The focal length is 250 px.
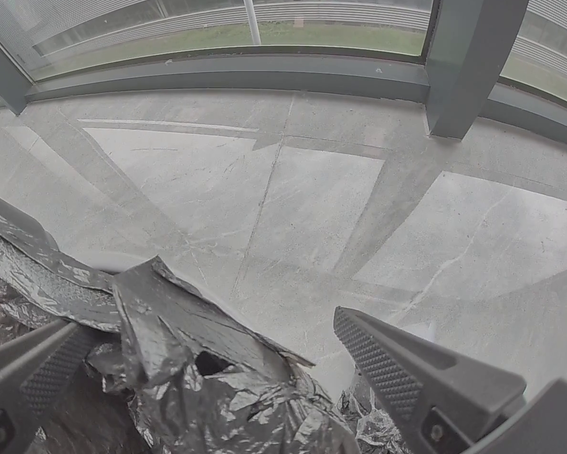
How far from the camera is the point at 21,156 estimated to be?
475mm

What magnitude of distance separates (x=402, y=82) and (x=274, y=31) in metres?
0.272

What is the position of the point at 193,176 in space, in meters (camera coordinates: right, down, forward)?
(-0.156, -0.088, 0.407)

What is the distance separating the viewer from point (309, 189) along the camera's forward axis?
1.268 feet

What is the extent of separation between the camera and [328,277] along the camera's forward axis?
33.9 cm

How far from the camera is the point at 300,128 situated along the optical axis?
0.431 meters

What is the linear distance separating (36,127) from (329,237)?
97.7 cm

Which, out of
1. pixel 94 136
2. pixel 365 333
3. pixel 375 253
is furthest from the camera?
pixel 94 136

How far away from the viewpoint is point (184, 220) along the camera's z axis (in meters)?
0.377

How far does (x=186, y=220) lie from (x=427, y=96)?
19.37 inches

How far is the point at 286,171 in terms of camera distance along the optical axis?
1.312 ft

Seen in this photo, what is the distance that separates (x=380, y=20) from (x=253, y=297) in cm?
51.9

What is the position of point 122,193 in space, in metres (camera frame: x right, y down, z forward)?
(-0.306, -0.058, 0.402)

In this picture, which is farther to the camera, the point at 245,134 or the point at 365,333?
the point at 245,134

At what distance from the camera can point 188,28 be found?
0.417 m

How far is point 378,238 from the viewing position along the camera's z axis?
0.354 meters

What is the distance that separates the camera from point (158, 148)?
43.7cm

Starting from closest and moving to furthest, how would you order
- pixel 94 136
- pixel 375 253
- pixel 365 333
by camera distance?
pixel 365 333 < pixel 375 253 < pixel 94 136

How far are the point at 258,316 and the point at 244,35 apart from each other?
539 mm

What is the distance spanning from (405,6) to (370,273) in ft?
1.461

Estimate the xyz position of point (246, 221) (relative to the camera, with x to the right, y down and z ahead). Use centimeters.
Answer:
(-5.5, -0.8, 37.2)

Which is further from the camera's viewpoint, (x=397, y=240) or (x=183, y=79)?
(x=183, y=79)

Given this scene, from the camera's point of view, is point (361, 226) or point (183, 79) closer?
point (361, 226)
